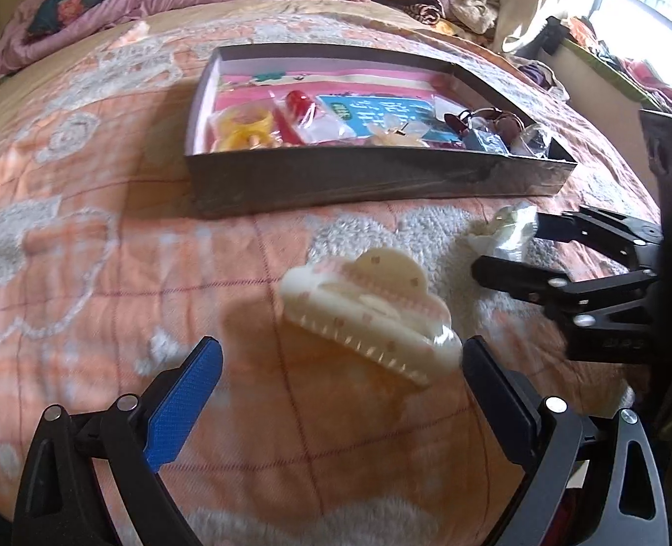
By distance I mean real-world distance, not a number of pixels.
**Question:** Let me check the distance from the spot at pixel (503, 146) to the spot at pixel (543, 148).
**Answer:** 4.9 cm

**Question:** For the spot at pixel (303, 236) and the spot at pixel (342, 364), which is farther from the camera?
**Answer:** the spot at pixel (303, 236)

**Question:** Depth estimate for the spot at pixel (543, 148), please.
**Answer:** 20.4 cm

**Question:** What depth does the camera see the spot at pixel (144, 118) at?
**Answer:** 20.3 cm

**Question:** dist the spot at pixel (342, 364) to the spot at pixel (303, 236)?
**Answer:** 6.7 cm

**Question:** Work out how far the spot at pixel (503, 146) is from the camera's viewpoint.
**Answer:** 20.0 cm

